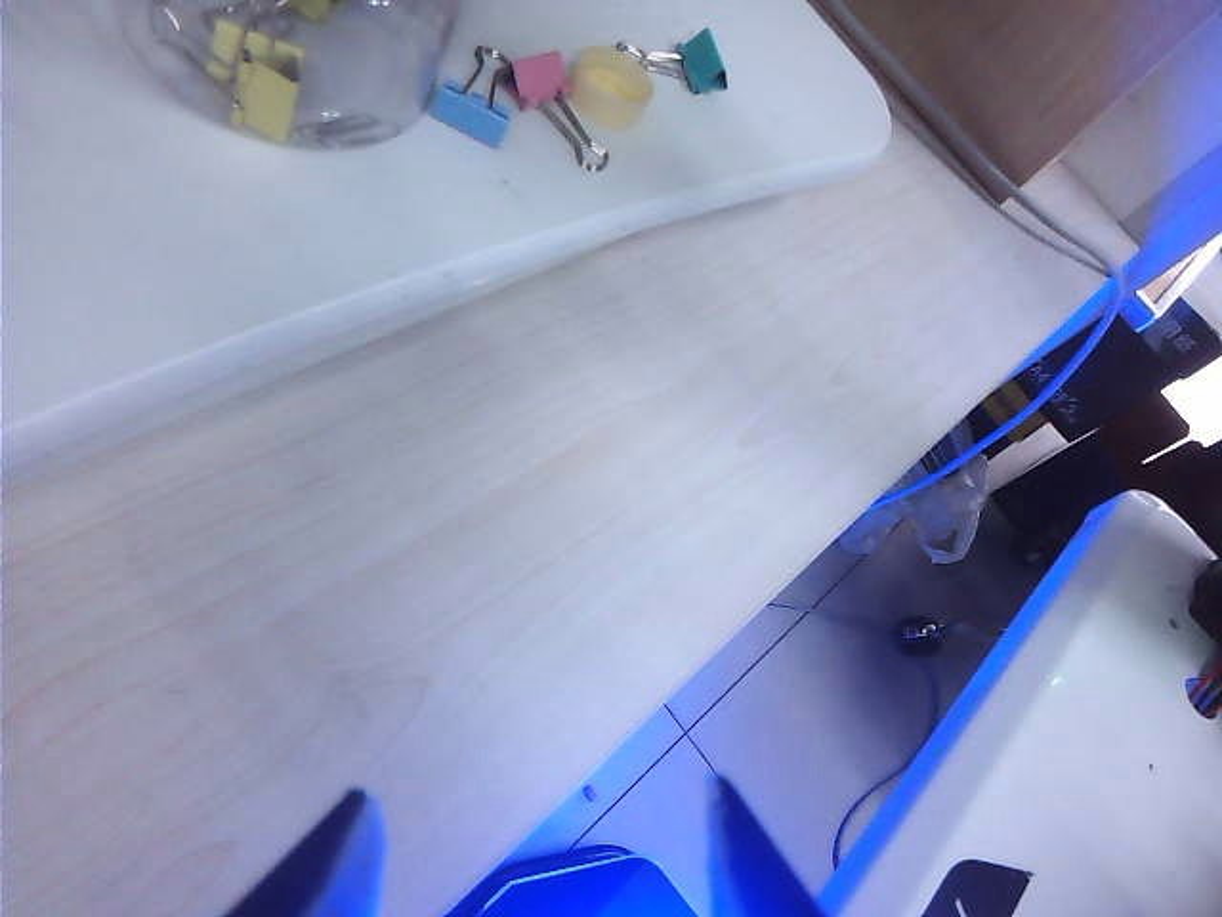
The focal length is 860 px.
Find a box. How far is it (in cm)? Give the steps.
Location: (354, 86)
Endpoints: (153, 75), (438, 75)
Size in the image = 438 - 153 = 285 px
Physical size ≈ 9.4 cm
Depth = focal length · physical size / size in the image = 860 · 9.4 / 285 = 28.4 cm
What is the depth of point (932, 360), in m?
0.472
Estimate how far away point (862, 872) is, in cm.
29.4
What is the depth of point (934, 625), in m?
1.331
